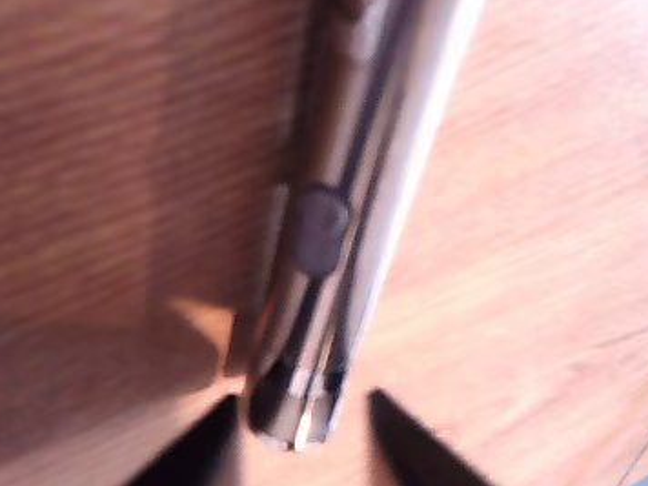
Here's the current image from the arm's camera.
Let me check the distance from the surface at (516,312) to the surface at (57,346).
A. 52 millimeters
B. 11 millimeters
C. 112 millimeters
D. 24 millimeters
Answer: C
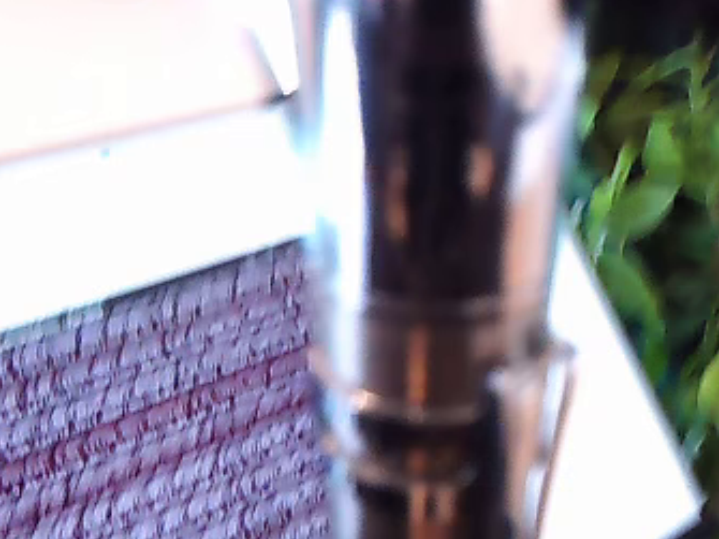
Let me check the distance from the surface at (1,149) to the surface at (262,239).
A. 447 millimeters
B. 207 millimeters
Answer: B
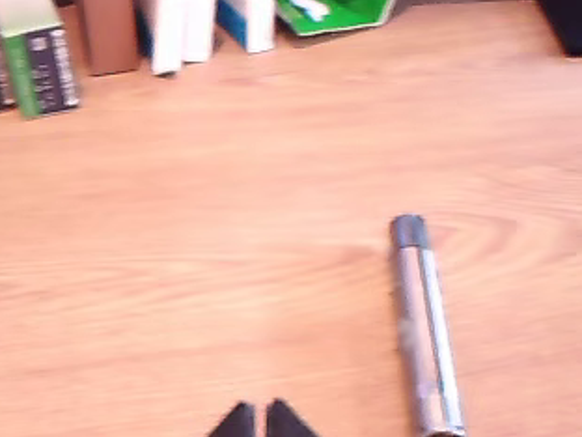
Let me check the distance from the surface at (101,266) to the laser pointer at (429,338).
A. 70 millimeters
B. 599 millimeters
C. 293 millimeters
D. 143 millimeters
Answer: D
